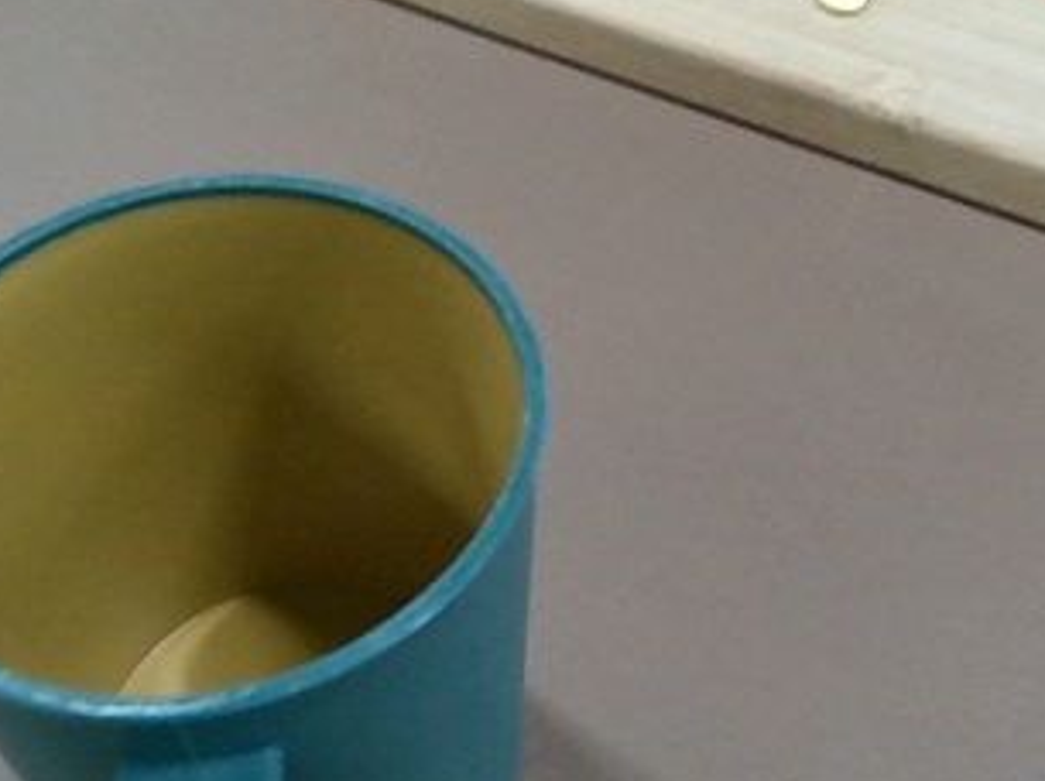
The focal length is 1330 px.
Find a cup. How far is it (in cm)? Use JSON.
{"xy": [190, 470], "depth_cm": 22.6}
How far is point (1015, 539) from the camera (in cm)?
25.9
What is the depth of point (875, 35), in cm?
33.8
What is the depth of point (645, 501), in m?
0.27
